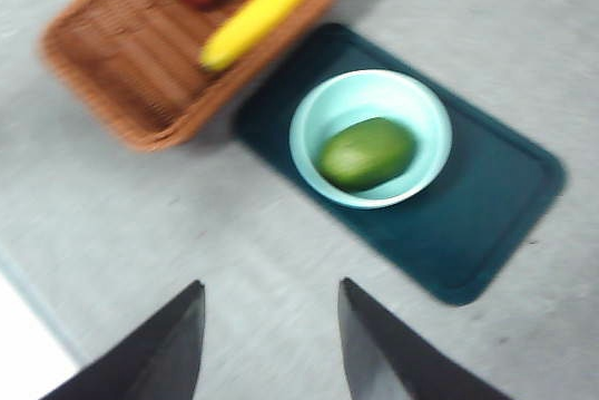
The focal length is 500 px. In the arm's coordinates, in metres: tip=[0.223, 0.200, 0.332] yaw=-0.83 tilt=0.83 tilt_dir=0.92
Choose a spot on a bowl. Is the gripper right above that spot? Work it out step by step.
Bowl: pixel (318, 128)
Spot straight below the gripper: (341, 376)
Error right in the picture ~ -0.006 m
Error up in the picture ~ 0.199 m
Picture right, in the arm's axes = (cos(yaw), sin(yaw)) = (cos(-0.83), sin(-0.83)) = (0.675, -0.738)
Picture up, in the arm's axes = (-sin(yaw), cos(yaw)) = (0.738, 0.675)
Move = error right * picture right + error up * picture up = -0.006 * (0.675, -0.738) + 0.199 * (0.738, 0.675) = (0.143, 0.139) m
New position = tip + move = (0.223, 0.200) + (0.143, 0.139) = (0.366, 0.339) m
Distance to move = sqrt(0.143**2 + 0.139**2) = 0.199 m
Lined up (within 0.02 m)? 0.199 >= 0.02, so no
